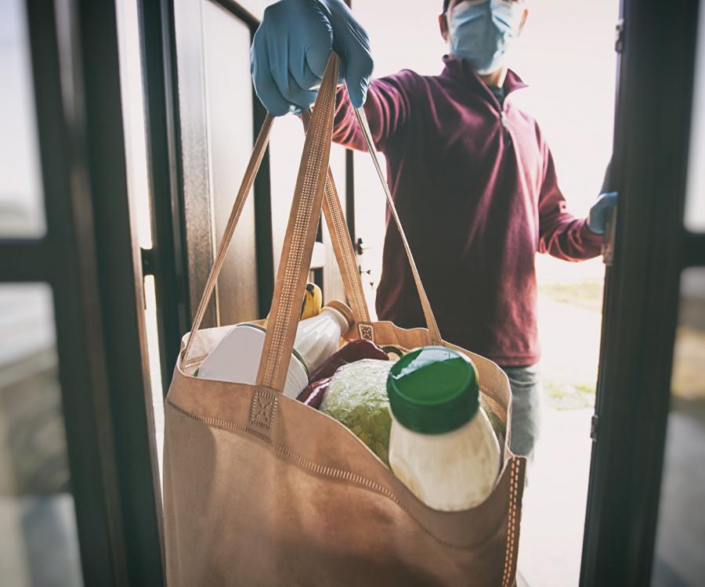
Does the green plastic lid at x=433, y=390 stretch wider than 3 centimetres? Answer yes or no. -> Yes.
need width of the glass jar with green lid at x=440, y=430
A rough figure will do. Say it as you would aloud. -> Eight centimetres.
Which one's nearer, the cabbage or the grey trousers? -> The cabbage.
